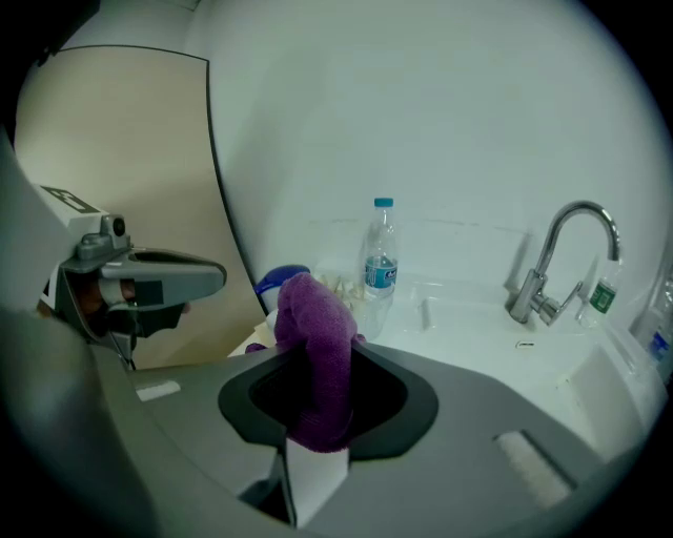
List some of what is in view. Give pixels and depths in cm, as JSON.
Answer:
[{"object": "cloth", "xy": [317, 352], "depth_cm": 8.3}, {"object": "blue cap", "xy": [274, 283], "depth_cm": 11.9}]

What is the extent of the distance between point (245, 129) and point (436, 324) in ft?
2.356

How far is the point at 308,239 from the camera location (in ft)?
1.385

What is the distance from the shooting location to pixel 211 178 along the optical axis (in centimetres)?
43.6

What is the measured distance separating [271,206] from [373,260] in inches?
13.19

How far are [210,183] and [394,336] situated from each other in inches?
28.15

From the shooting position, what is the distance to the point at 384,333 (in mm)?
272

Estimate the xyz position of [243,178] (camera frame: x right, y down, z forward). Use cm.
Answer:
(-30.0, -28.4, 42.8)

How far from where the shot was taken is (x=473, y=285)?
29.6 centimetres

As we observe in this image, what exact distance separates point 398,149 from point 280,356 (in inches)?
14.44

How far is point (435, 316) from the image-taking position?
0.281 meters

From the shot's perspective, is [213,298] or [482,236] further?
[213,298]

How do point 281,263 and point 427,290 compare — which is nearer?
point 427,290

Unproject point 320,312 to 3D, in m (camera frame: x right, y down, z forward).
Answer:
(-0.010, 0.027, 0.091)

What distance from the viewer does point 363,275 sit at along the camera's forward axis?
38.3 centimetres

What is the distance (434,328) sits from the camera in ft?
0.858

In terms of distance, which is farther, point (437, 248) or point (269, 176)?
point (269, 176)

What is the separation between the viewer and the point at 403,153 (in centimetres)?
26.0
